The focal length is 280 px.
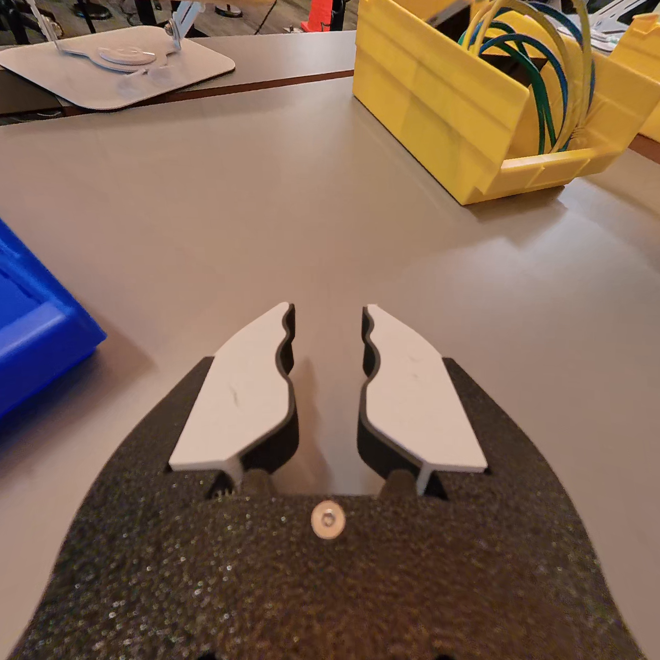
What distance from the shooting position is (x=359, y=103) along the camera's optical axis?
15.52 inches

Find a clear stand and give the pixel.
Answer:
(118, 64)

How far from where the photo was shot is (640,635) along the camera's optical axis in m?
0.133

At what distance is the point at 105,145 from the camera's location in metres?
0.261

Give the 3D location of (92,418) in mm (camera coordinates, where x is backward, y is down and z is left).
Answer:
(-147, 47, 126)

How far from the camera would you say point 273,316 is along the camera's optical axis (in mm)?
114

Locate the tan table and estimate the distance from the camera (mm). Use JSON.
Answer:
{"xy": [285, 214], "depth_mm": 252}

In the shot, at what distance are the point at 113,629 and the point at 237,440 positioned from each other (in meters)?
0.033

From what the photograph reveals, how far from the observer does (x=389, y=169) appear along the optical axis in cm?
31.7

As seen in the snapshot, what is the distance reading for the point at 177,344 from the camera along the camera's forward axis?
174 mm

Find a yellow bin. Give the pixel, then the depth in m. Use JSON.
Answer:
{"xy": [439, 118], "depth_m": 0.285}

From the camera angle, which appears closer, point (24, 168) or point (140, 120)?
point (24, 168)

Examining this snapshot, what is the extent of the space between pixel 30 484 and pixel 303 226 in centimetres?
23.3

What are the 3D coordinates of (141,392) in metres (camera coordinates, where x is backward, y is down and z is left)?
(-0.157, 0.035, 0.107)

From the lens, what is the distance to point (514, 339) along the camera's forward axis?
8.51 inches

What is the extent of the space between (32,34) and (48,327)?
9.803 feet

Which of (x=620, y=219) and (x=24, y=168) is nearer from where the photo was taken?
(x=24, y=168)

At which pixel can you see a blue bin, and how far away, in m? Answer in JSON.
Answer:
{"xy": [32, 342], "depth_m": 0.113}

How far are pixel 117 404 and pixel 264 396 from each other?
12.4 cm

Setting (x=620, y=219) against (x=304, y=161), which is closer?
(x=304, y=161)

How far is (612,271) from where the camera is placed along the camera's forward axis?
0.280 metres
